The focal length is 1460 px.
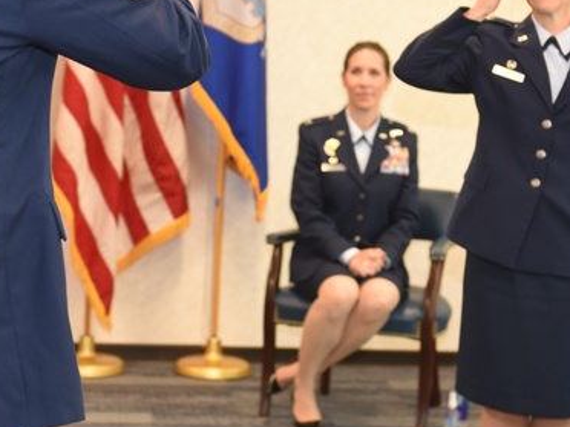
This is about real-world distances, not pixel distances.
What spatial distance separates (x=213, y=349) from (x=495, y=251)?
2.80 meters

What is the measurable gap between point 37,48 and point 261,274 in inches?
188

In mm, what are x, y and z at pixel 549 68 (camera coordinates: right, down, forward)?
(686, -378, 3756)

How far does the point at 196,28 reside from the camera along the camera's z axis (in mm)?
1854

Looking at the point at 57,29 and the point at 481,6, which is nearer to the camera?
the point at 57,29

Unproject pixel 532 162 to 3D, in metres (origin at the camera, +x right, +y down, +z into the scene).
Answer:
(0.63, -0.13, 3.73)

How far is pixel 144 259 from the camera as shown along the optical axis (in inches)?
258

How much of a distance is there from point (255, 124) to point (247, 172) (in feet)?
0.67

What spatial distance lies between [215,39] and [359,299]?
54.1 inches

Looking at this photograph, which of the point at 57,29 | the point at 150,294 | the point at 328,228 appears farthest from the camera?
the point at 150,294

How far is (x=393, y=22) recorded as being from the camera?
256 inches

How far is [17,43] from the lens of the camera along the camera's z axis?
1.79 meters

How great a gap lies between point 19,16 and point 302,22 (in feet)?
15.7

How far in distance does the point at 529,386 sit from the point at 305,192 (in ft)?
6.74

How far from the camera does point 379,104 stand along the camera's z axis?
573cm

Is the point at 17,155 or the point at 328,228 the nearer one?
the point at 17,155

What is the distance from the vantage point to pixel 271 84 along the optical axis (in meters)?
6.50

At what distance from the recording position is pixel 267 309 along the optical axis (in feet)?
18.7

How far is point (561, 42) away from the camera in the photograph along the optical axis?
12.3ft

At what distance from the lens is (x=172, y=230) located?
20.5ft

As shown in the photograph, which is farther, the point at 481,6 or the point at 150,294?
the point at 150,294

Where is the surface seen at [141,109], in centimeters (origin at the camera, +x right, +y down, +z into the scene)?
(-60, -44, 613)

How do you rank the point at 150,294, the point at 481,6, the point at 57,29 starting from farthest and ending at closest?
1. the point at 150,294
2. the point at 481,6
3. the point at 57,29
